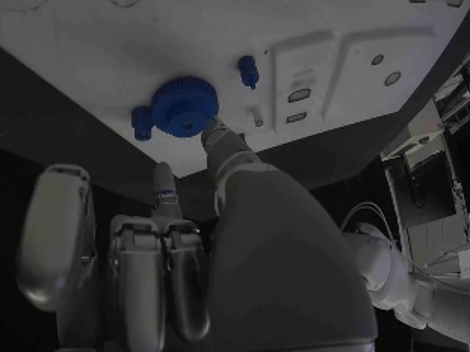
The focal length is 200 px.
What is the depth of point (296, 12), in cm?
11.1
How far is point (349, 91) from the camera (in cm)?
18.3
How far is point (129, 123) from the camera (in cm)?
18.6
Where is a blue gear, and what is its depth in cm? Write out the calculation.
Position in the image: (183, 106)
Opposite edges: (151, 107), (218, 107)
Size in the image = 218 - 151 = 67 px
Physical size ≈ 5.7 cm
Distance from the camera = focal length · physical size / size in the image = 200 · 5.7 / 67 = 17.0 cm
